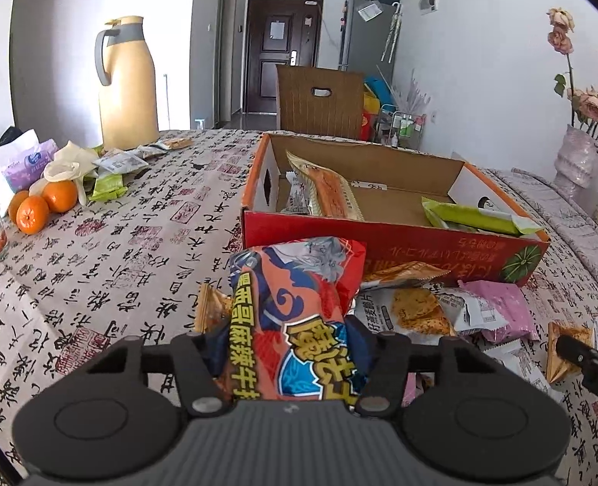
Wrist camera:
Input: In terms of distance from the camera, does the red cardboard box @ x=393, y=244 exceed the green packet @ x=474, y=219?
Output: No.
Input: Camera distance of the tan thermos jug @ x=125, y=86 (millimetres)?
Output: Somewhere near 446 millimetres.
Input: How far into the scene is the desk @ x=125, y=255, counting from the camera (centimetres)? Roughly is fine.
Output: 25 centimetres, roughly.
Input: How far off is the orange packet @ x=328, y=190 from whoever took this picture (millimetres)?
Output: About 306 millimetres.
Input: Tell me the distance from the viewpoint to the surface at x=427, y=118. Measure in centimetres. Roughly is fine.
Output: The camera is 179 centimetres from the surface at x=427, y=118.
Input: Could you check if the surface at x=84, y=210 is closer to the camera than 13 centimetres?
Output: No.
